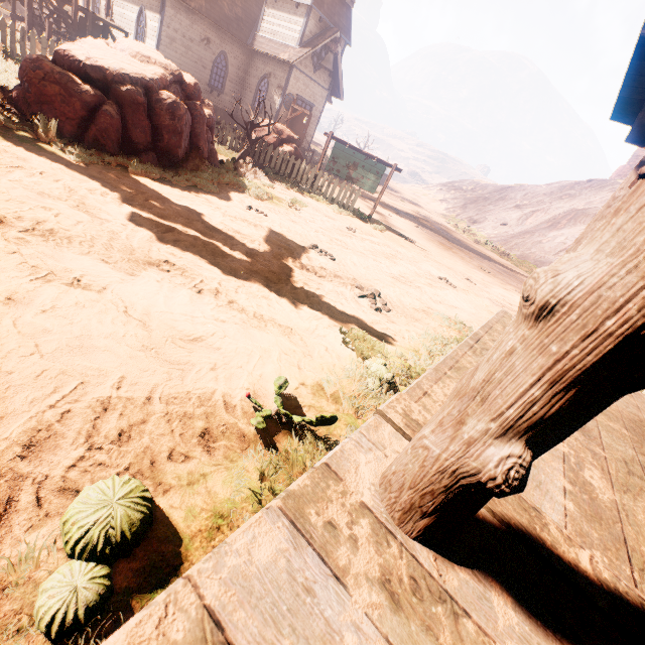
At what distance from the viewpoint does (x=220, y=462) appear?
2.07 m

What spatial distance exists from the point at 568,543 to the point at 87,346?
3.07m

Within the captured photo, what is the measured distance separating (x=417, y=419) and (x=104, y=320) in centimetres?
257

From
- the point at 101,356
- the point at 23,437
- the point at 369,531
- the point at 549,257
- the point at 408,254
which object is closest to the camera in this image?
the point at 369,531

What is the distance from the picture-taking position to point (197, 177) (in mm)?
7453

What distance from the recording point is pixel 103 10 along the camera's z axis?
20.5 metres

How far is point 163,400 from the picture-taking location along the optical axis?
2.29 meters

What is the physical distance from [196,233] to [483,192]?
211 feet

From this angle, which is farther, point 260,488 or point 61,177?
point 61,177

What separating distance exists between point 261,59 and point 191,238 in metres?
23.1

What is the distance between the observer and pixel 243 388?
2.67 meters

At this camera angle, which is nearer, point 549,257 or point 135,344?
point 135,344

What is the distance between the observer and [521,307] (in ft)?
2.77

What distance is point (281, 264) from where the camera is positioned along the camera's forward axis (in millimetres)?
5418

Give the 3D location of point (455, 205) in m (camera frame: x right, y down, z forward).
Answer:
(22.20, -19.67, 54.03)

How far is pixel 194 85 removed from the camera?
26.1 feet

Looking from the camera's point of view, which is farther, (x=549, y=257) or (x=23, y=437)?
(x=549, y=257)

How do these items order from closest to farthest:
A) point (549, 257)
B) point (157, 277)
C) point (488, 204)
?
1. point (157, 277)
2. point (549, 257)
3. point (488, 204)

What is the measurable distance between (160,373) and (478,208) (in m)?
58.7

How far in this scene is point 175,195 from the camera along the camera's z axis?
610 centimetres

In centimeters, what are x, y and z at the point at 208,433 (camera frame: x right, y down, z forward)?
(-78, 76, 221)

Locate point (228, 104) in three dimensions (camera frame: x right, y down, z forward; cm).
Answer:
(-658, -1523, 2252)

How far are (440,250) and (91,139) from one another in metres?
13.8
